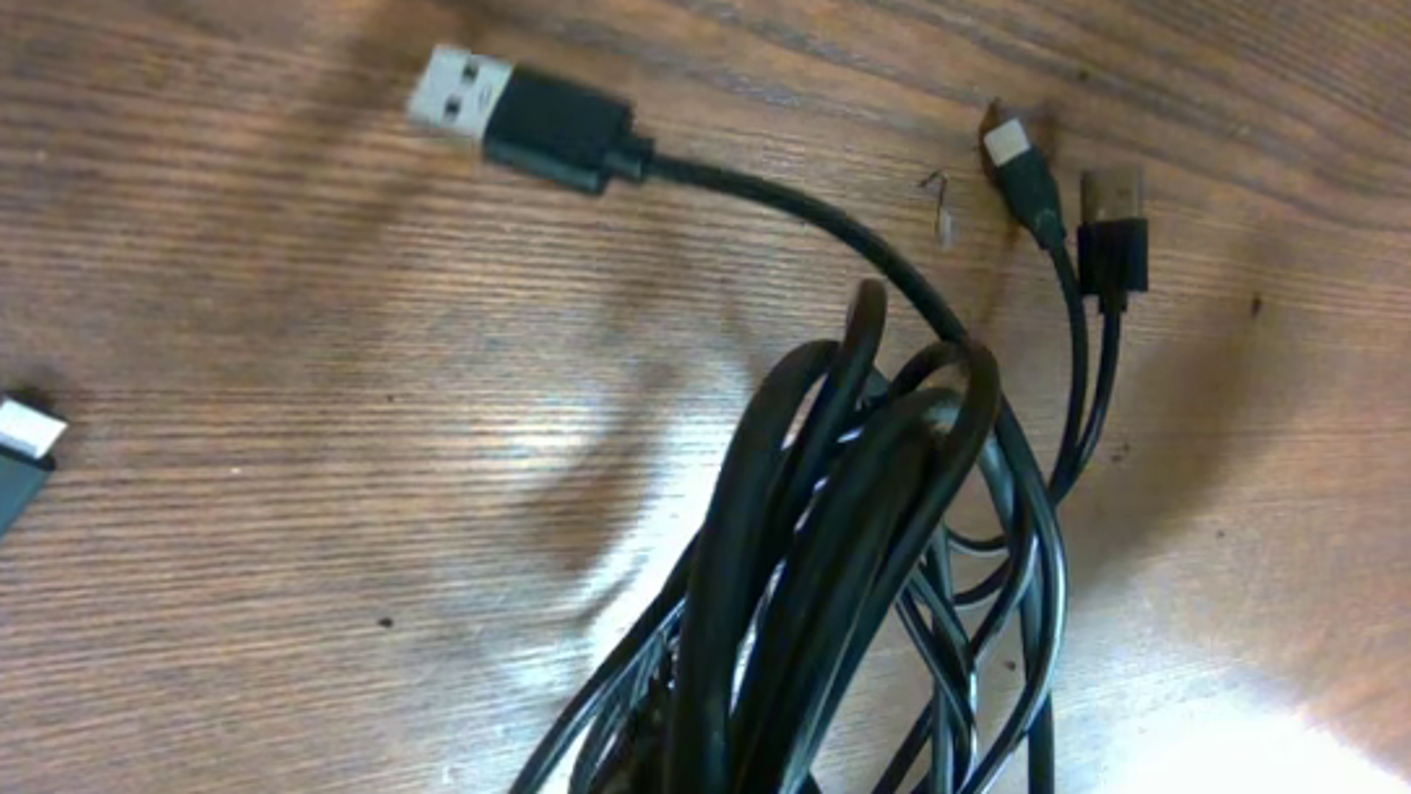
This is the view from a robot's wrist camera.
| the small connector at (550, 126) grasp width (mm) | 15 |
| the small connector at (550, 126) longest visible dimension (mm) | 36 |
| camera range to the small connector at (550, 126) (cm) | 13.1 |
